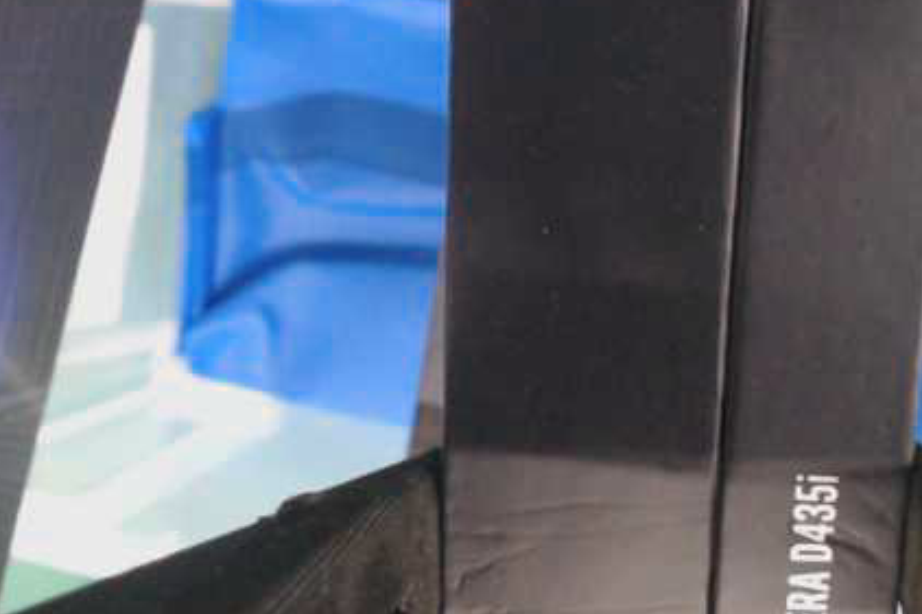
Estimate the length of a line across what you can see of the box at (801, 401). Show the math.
True size: about 1.9 cm
Endpoints: (726, 395), (913, 412)
Apparent size = sqrt((913 - 726)^2 + (412 - 395)^2) = 188 px
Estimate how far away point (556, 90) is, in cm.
13.3
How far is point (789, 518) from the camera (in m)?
0.15
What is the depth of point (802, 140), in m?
0.13
